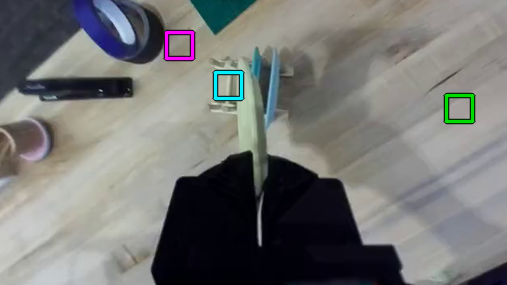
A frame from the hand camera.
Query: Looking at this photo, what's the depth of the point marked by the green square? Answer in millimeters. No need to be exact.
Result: 425 mm
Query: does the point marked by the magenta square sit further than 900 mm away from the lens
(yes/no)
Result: no
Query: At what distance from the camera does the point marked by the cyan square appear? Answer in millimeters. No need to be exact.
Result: 480 mm
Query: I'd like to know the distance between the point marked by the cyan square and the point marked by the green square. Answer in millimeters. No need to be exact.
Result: 346 mm
